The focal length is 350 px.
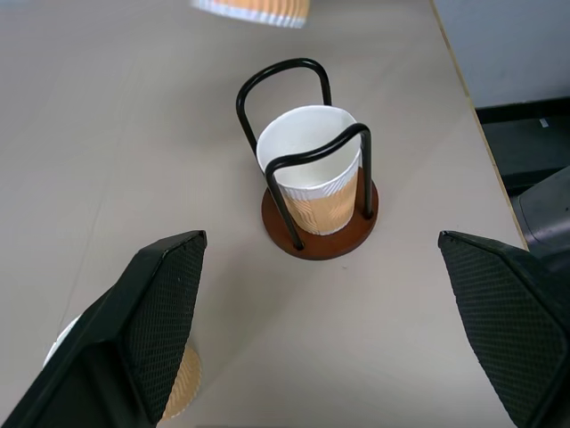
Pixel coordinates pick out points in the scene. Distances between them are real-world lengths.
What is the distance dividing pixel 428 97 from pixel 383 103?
46 mm

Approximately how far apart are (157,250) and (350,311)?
0.726 feet

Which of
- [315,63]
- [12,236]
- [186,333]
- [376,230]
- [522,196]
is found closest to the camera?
[186,333]

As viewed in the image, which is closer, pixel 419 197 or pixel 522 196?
pixel 419 197

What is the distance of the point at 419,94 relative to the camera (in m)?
0.364

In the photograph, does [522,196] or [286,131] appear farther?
[522,196]

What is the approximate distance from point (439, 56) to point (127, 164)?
36.7 centimetres

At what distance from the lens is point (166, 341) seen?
0.245ft

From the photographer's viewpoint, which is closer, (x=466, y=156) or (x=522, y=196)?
(x=466, y=156)

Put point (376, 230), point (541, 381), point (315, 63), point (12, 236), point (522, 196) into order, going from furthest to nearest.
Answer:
point (522, 196)
point (12, 236)
point (376, 230)
point (315, 63)
point (541, 381)

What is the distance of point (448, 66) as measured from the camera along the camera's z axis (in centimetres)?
37.6

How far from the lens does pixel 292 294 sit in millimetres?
288

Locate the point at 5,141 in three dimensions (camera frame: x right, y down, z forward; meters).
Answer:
(-0.371, -0.098, 0.458)

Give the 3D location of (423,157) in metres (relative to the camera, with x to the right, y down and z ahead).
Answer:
(0.128, -0.054, 0.327)

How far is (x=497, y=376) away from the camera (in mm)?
77

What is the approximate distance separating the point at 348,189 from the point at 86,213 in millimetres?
286

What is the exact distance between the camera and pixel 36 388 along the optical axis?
53mm

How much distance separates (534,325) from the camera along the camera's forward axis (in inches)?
2.53

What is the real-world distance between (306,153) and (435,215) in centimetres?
16.0

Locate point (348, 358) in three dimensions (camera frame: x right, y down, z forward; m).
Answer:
(0.046, 0.105, 0.259)

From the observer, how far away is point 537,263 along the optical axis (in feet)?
0.234

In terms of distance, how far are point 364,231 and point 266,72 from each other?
14.7cm

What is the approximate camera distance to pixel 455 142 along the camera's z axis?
330 mm
